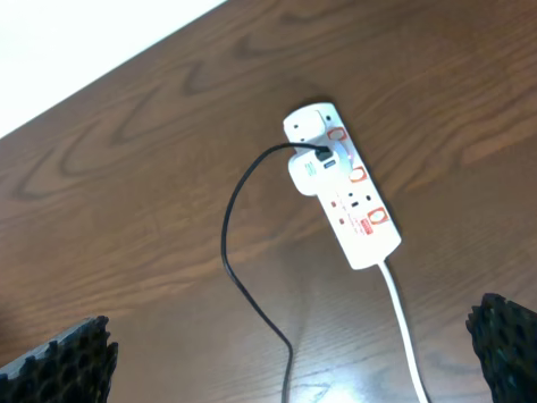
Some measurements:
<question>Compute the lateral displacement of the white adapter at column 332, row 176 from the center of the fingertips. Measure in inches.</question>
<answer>right: 2.3</answer>
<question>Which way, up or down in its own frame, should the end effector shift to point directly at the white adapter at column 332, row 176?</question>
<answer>down</answer>
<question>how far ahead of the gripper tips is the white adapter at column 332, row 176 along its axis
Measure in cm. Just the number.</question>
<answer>31.5</answer>
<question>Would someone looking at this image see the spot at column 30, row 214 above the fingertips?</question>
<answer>yes</answer>
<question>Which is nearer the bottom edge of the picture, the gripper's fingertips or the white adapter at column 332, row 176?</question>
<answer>the gripper's fingertips</answer>
